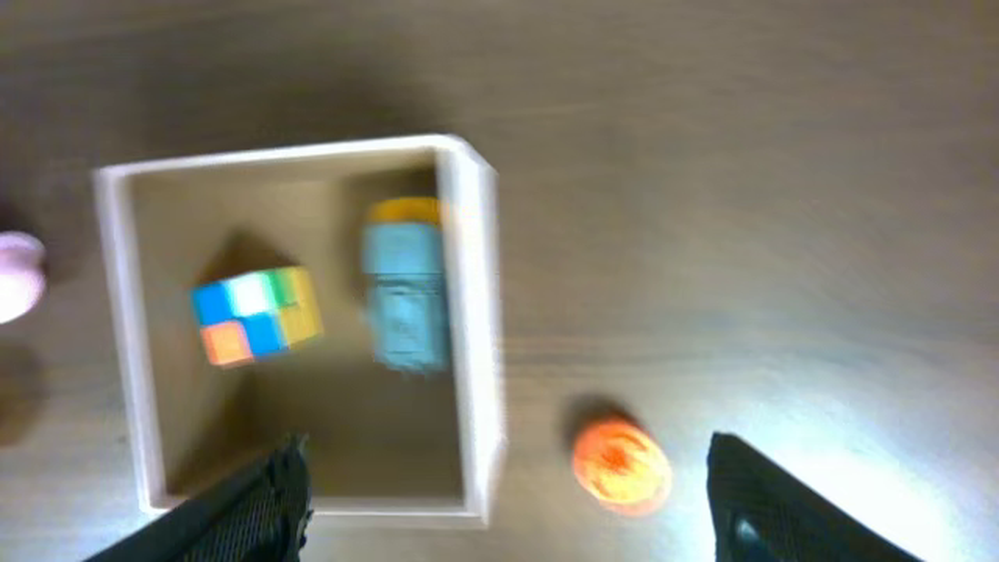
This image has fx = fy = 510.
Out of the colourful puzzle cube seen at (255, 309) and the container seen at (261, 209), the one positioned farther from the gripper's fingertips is the container.
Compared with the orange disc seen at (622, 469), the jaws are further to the left in the image.
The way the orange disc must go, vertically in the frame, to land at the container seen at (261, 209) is up.
